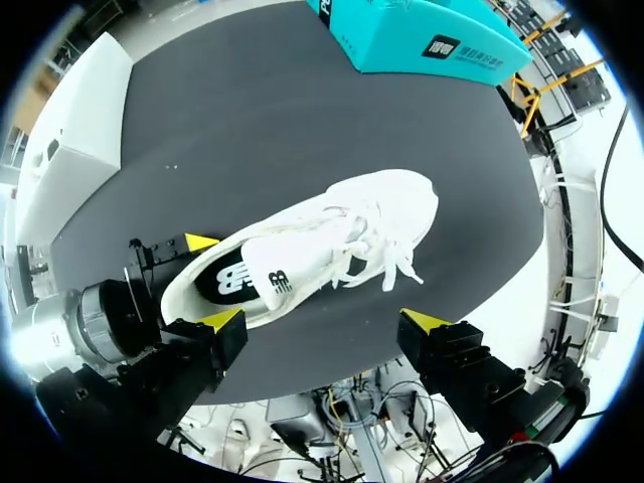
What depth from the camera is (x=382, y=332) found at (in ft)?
0.828

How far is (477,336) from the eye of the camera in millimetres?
64

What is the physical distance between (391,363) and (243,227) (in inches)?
37.51

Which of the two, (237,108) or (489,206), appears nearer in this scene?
(237,108)

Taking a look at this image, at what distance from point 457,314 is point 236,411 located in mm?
1438

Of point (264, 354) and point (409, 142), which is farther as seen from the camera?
point (409, 142)

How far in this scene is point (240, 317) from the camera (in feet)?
0.344

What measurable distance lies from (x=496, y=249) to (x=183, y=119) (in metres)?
0.536

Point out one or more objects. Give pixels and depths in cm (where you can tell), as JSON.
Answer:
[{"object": "shoe", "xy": [332, 247]}, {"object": "tongue", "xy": [287, 266]}, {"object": "dark insole", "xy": [229, 283], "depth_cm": 19.5}]

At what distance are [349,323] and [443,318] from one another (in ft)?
0.483

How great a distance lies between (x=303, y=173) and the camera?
242 mm

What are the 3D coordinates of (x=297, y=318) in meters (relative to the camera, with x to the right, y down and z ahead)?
(-0.030, 0.098, 0.240)

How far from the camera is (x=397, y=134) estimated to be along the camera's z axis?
255 mm

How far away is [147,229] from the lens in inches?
8.63

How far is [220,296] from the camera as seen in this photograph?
196mm

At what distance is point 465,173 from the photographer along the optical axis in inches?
10.52

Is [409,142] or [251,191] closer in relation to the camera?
[251,191]

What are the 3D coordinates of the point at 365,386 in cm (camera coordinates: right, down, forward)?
(21.4, 74.4, 85.0)
